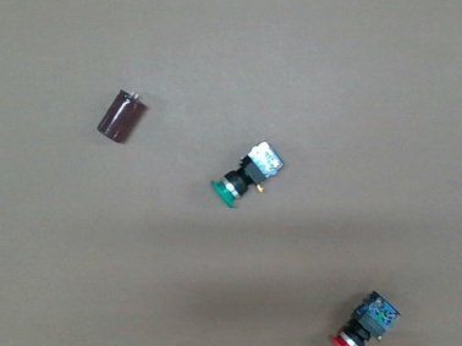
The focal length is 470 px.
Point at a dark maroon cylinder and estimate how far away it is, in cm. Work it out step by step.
Pixel: (126, 110)
Endpoints: (109, 137), (136, 94)
Size in the image = √((136 − 109)² + (137 − 94)²) = 51 px
True size ≈ 5.5 cm
Distance from the camera = focal length × true size / size in the image = 470 × 5.5 / 51 = 50.7 cm
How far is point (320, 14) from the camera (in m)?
0.517
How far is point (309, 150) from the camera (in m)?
0.537
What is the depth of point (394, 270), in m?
0.555
